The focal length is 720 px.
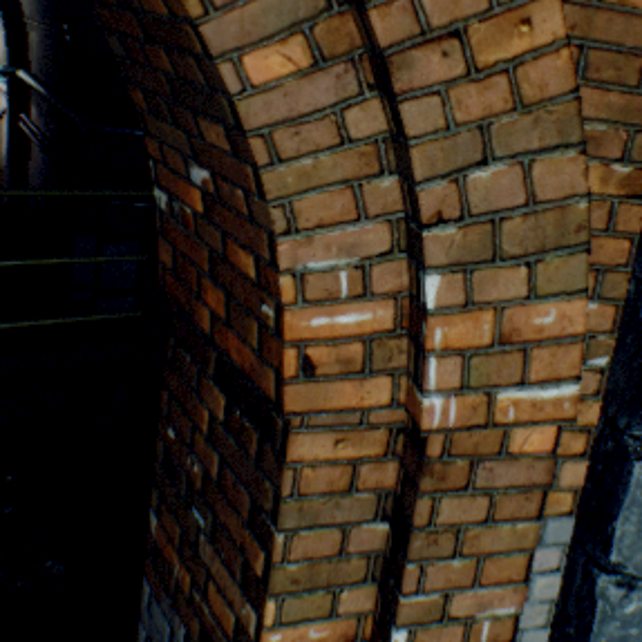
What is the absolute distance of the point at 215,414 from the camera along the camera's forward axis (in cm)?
221

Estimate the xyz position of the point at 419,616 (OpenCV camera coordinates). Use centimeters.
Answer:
(26, 72, 195)

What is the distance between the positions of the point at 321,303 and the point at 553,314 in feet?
1.77

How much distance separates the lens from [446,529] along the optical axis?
6.11 feet

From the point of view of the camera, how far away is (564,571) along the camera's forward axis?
2151 millimetres

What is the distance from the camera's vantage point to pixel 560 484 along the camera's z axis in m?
2.04

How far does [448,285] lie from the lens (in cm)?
157

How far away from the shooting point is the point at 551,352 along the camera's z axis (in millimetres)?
1680

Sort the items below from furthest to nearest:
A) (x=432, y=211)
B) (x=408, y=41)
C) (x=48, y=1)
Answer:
(x=48, y=1) → (x=432, y=211) → (x=408, y=41)

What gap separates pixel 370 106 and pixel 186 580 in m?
1.69

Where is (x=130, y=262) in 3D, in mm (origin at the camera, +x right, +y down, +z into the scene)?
(-1597, -551, 6361)

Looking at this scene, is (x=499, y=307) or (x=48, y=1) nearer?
(x=499, y=307)

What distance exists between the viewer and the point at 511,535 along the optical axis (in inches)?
75.6

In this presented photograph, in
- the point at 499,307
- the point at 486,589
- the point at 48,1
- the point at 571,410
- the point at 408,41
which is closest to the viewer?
the point at 408,41

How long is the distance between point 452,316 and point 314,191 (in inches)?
16.4

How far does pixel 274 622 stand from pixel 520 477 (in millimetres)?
741

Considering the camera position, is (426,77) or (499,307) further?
(499,307)

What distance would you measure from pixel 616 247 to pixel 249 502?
3.88ft

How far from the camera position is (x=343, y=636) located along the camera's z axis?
6.98 feet

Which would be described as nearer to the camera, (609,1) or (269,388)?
(609,1)

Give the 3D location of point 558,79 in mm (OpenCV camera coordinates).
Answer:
(504, -510, 1406)

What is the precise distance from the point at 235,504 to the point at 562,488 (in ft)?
2.97

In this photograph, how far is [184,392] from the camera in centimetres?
240
